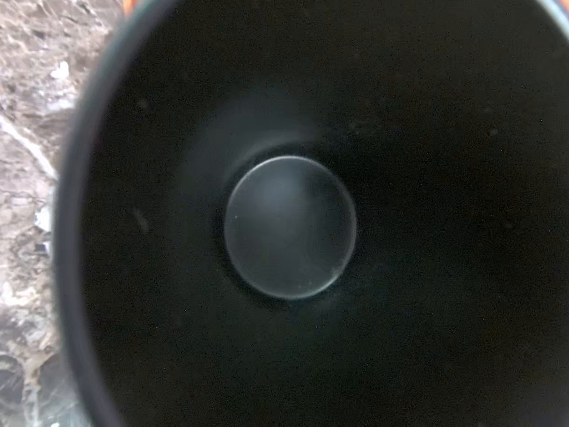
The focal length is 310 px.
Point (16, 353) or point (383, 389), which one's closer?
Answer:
point (383, 389)
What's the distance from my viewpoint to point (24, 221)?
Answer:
0.132 m
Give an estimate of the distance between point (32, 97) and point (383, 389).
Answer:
0.162 m
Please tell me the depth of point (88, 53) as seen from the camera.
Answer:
0.137 m
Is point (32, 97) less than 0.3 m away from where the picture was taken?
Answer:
yep
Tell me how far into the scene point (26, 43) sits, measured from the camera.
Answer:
0.134 m
